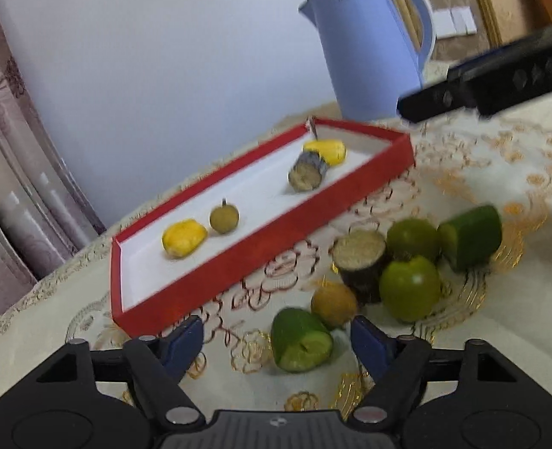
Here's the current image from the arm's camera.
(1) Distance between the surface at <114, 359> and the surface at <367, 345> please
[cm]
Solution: About 9.0cm.
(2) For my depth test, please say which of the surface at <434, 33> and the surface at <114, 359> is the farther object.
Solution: The surface at <434, 33> is more distant.
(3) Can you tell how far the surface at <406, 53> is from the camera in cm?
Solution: Approximately 42.0cm.
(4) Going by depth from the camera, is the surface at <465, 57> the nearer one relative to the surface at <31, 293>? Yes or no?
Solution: no
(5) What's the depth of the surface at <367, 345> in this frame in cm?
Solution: 11.3cm from the camera.
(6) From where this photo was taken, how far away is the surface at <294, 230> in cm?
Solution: Maybe 25.8cm.
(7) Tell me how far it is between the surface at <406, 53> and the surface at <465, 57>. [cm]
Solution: 64.4cm
